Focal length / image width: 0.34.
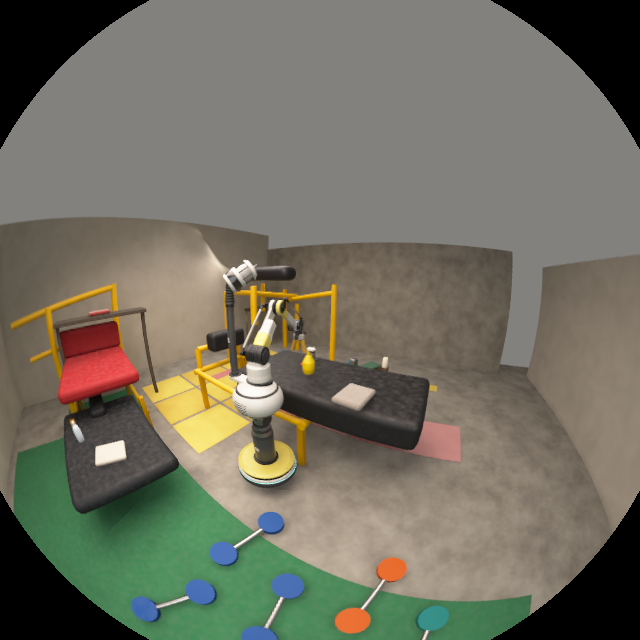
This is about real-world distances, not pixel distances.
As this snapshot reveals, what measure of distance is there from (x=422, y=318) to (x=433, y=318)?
22.5cm

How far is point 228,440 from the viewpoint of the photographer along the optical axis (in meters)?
1.881

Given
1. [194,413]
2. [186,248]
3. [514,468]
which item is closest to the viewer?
[514,468]

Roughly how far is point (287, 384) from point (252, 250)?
450.9cm

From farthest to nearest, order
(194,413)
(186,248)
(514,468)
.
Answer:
(186,248), (194,413), (514,468)

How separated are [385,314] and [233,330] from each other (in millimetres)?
3590

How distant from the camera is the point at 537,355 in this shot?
2.622 m

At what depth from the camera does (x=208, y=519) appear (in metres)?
0.940

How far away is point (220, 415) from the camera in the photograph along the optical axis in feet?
7.477

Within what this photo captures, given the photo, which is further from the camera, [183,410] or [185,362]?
[185,362]

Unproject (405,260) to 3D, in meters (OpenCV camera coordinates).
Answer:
(1.684, -1.172, 3.973)

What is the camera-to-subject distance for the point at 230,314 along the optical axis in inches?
50.72

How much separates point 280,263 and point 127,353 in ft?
13.690

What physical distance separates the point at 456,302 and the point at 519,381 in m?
2.075

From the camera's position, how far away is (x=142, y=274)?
9.601 feet

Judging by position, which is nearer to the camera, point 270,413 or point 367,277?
point 270,413

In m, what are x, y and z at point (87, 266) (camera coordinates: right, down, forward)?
(-3.690, -0.849, 1.966)

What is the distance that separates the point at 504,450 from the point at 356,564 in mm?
1891

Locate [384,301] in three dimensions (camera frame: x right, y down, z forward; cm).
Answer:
(131.9, -37.8, 432.8)

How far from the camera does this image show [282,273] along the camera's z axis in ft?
10.873

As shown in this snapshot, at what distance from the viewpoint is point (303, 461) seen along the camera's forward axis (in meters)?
1.623

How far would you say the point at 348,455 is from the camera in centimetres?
178.9

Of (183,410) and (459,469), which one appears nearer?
(459,469)
